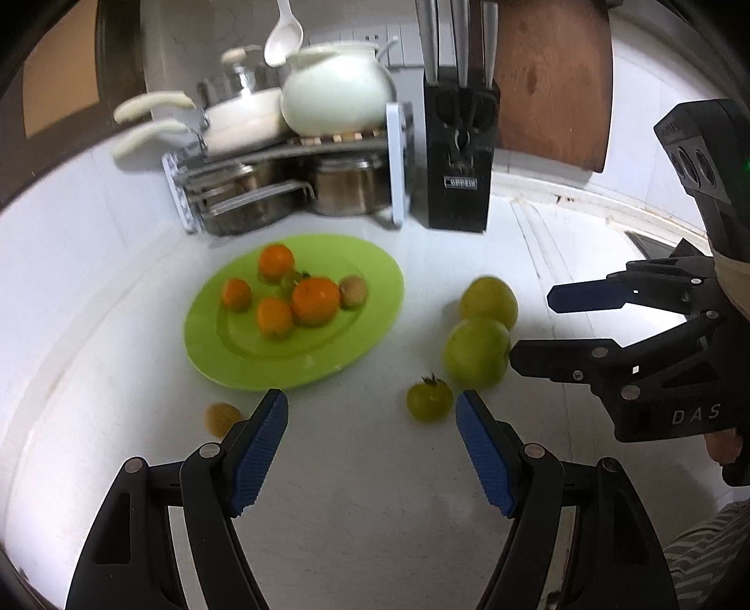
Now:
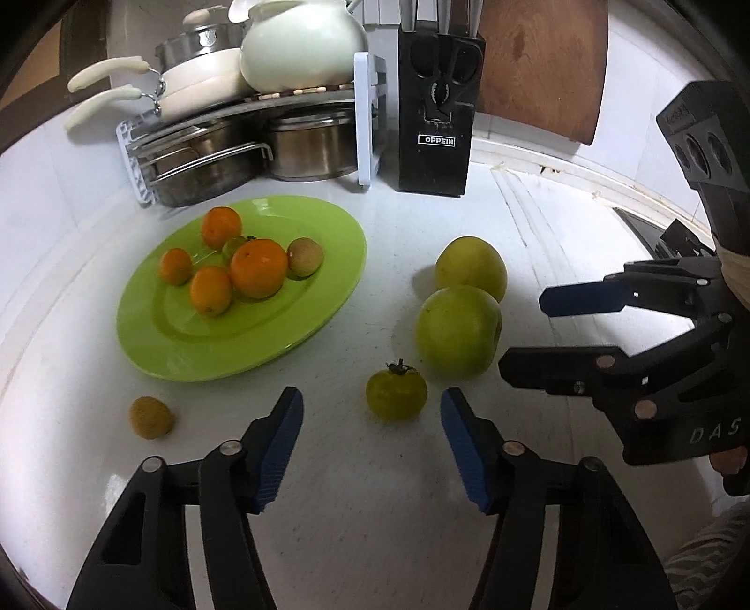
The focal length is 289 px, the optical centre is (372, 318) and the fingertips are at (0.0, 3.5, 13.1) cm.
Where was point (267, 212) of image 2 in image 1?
[314, 249]
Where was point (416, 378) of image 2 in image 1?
[445, 389]
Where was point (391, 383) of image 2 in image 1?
[426, 391]
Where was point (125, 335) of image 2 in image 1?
[195, 351]
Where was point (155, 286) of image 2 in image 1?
[217, 310]
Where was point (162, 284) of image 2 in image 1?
[223, 309]
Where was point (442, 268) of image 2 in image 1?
[465, 304]
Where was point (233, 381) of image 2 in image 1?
[296, 393]
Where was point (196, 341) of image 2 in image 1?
[261, 359]
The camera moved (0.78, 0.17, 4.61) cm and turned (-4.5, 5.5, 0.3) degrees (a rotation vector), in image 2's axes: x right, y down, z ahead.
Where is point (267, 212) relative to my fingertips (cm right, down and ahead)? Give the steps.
Same point in image 1: (314, 249)
Lens distortion: too large to triangulate
Depth ≈ 27.0 cm
Right of the camera ≈ -10.8 cm
Down from the camera ≈ -10.9 cm
From the fingertips = (right, down, depth) − fingertips = (-10.8, -10.9, 27.0) − (0.0, 3.5, 13.1) = (-10.8, -14.4, 13.9) cm
Between the fingers? no
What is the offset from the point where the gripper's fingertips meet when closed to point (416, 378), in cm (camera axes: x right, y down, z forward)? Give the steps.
Same point in image 1: (445, 389)
Lens distortion: too large to triangulate
Depth ≈ 13.6 cm
Right of the camera ≈ 2.2 cm
Down from the camera ≈ 2.9 cm
From the fingertips = (right, down, depth) − fingertips = (2.2, 2.9, 13.6) − (0.0, 3.5, 13.1) = (2.2, -0.6, 0.5) cm
Between the fingers? maybe
